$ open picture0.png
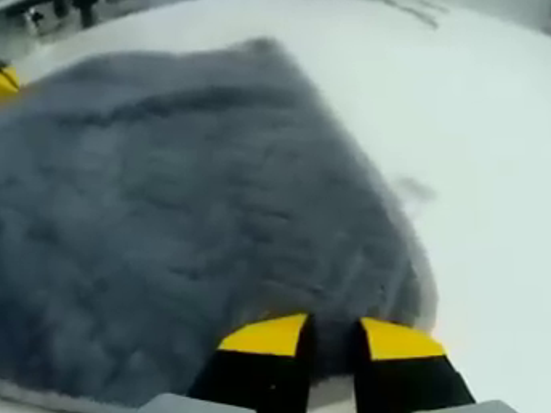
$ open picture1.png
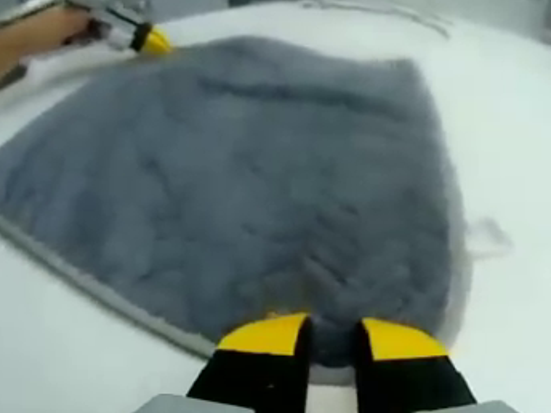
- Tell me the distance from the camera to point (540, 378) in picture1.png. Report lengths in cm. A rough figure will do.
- 10 cm
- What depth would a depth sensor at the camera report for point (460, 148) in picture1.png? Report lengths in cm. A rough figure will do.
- 23 cm
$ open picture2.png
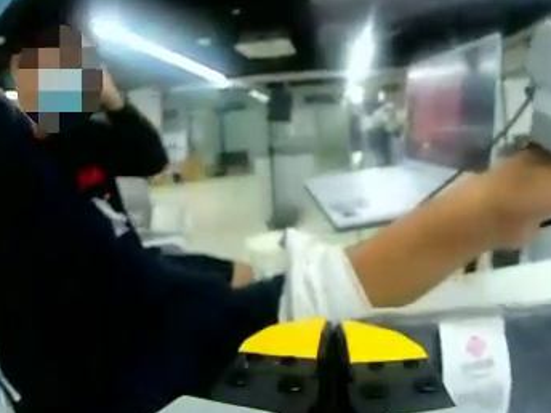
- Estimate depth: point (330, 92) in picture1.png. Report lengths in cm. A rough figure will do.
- 26 cm
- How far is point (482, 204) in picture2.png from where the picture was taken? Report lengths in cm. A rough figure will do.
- 19 cm
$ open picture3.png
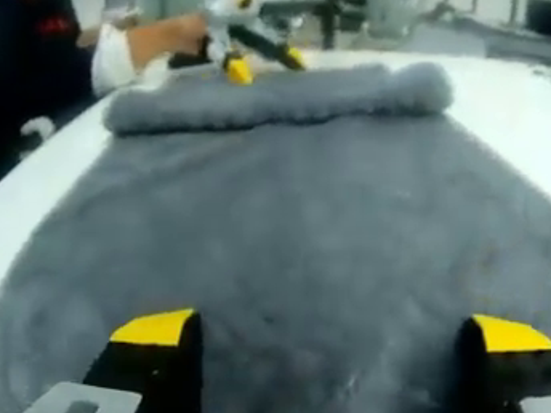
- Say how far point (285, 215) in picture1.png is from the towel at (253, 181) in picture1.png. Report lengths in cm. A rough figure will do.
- 3 cm
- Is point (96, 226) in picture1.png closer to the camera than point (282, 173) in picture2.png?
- yep
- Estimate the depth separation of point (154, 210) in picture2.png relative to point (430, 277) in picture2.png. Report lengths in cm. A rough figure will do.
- 174 cm
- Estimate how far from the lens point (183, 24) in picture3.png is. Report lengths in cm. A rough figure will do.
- 47 cm
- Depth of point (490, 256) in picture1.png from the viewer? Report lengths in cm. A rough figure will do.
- 15 cm
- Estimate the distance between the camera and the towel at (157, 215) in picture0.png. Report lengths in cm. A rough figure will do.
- 15 cm
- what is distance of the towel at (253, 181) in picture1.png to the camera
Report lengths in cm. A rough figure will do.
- 17 cm
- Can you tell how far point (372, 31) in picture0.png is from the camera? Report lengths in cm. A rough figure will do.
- 46 cm
